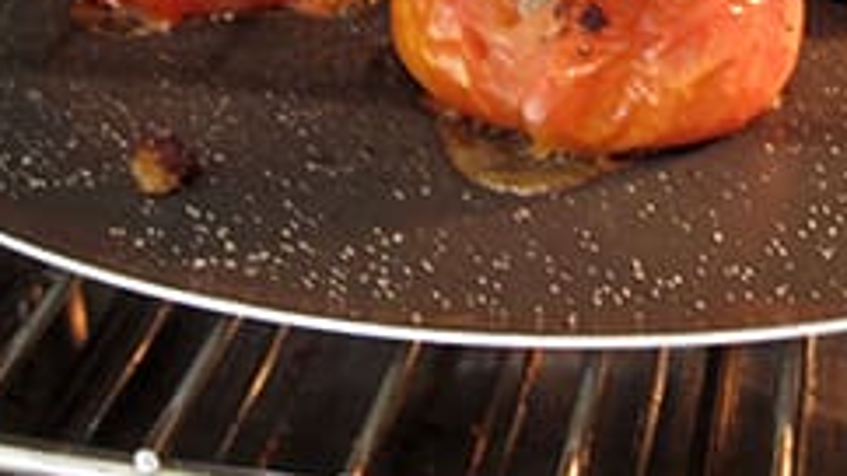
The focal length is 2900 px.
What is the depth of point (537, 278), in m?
0.540
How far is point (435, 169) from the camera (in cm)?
58.0
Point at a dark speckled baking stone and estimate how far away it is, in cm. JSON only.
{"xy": [642, 239], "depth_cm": 55.4}
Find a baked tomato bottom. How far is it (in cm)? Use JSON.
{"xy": [593, 50], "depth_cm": 57.8}
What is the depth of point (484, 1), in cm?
58.6
